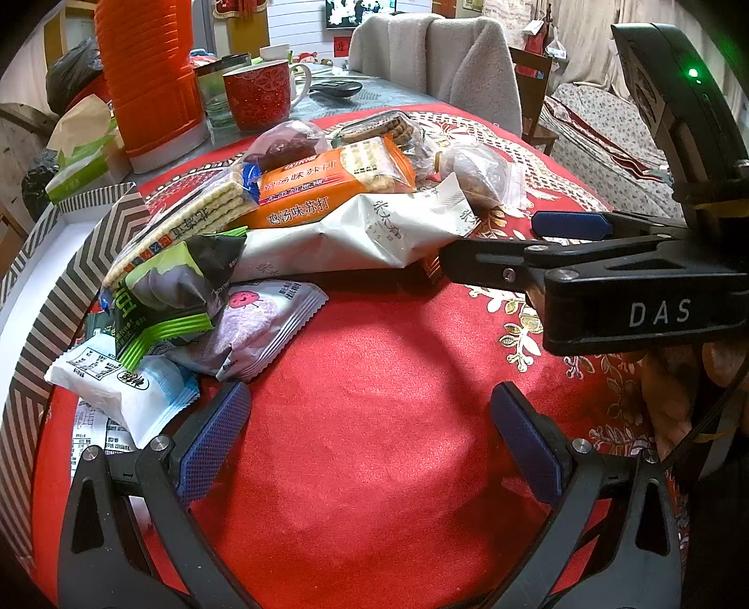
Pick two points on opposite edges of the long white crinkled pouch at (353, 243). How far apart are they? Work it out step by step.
Real size ~ 3.1 cm
Edge pixels: (344, 203), (359, 269)
Size in the image = sqrt((359 - 344)**2 + (269 - 203)**2) = 68 px
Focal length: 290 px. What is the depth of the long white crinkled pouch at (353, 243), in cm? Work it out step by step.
Distance = focal length * real size / size in the image = 290 * 3.1 / 68 = 13.2 cm
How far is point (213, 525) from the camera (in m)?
0.078
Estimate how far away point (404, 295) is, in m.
0.146
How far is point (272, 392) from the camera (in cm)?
11.5
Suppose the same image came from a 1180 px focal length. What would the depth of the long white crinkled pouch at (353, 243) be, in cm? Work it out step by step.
Distance = focal length * real size / size in the image = 1180 * 3.1 / 68 = 53.8 cm
